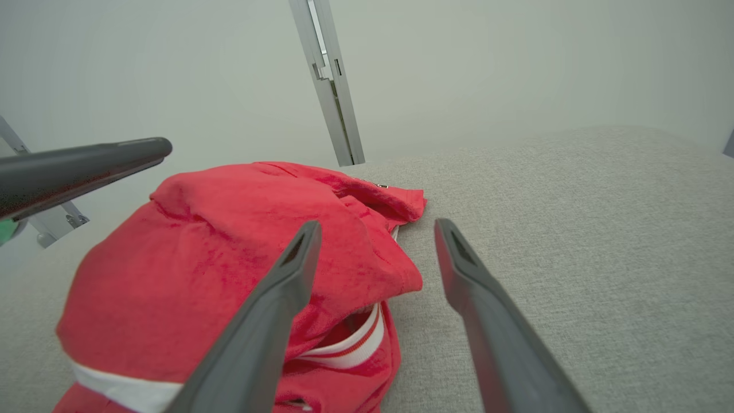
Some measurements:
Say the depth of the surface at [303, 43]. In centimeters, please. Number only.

63.1

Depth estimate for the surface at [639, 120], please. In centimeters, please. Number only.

64.8

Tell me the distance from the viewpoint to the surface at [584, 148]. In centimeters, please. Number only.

35.9

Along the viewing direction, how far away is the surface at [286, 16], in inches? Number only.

23.8

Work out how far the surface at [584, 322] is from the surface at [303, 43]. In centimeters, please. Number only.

69.1

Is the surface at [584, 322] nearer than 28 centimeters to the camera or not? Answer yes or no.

yes

